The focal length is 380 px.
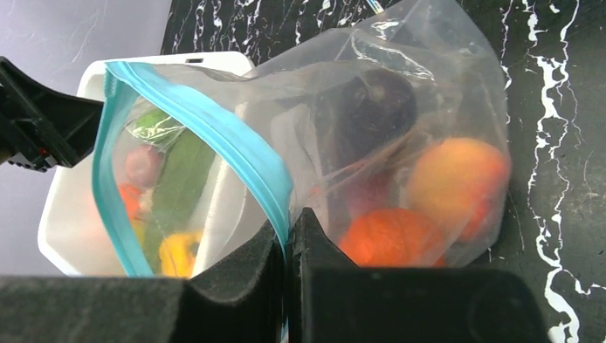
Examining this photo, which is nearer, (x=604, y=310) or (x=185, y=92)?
(x=185, y=92)

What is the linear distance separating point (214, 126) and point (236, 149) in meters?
0.012

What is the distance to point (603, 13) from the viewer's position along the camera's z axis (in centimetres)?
32.8

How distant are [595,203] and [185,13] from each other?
0.744 metres

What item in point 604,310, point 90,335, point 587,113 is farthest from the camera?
point 587,113

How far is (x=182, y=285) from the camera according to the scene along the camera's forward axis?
0.037 meters

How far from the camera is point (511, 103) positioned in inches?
14.17

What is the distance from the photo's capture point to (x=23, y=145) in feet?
1.053

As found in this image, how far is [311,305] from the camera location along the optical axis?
0.126 ft

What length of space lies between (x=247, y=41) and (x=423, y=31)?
31.7 centimetres

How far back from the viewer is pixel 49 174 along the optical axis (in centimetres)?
67.8

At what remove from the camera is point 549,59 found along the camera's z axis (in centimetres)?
34.7

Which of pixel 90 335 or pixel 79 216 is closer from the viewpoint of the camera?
pixel 90 335

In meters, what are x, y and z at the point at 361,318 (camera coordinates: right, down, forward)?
(0.005, 0.013, 0.033)

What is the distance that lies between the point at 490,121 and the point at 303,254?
31.9cm

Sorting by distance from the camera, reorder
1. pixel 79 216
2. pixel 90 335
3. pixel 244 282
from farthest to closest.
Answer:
pixel 79 216
pixel 244 282
pixel 90 335

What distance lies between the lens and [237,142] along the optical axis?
11.5cm

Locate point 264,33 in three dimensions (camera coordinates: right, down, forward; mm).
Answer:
(-62, -219, 602)

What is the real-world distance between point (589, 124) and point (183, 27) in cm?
69.8

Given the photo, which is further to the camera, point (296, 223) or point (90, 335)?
point (296, 223)

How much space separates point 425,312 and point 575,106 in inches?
15.02

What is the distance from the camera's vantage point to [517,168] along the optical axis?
0.346 meters

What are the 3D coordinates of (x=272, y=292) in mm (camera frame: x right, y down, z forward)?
(-8, 31, 97)
